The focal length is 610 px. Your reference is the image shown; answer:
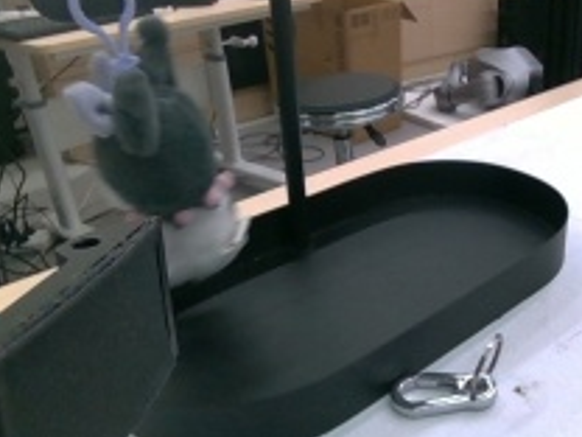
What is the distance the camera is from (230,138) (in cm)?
216.2

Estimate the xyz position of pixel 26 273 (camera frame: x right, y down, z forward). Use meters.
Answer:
(-0.692, 0.145, 1.763)

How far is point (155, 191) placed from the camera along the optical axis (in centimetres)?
29.5

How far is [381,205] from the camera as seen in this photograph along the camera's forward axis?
0.447m

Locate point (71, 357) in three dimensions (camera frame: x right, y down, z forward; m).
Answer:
(-0.023, 0.015, 0.070)

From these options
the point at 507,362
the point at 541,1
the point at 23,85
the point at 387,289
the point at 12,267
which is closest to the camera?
the point at 507,362

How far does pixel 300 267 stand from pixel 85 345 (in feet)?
1.053

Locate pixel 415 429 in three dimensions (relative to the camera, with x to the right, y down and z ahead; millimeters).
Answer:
(54, 92, 259)

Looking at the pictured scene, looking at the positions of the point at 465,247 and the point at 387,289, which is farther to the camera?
the point at 465,247

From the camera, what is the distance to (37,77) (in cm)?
165.8

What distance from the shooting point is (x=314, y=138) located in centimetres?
255.5

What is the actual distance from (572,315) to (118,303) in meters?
0.292

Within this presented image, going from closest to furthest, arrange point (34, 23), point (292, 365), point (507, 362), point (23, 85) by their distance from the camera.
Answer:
point (507, 362) → point (292, 365) → point (34, 23) → point (23, 85)

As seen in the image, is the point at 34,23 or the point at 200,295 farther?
the point at 34,23

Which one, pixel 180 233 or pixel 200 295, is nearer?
pixel 180 233

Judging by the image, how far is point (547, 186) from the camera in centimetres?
39.2

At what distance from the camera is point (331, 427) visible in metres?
0.266

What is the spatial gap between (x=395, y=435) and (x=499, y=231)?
19.2cm

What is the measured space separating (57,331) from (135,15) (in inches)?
9.83

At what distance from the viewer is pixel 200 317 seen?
0.355 meters

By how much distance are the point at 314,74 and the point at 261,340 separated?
88.52 inches

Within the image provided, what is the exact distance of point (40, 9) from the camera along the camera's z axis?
0.269m
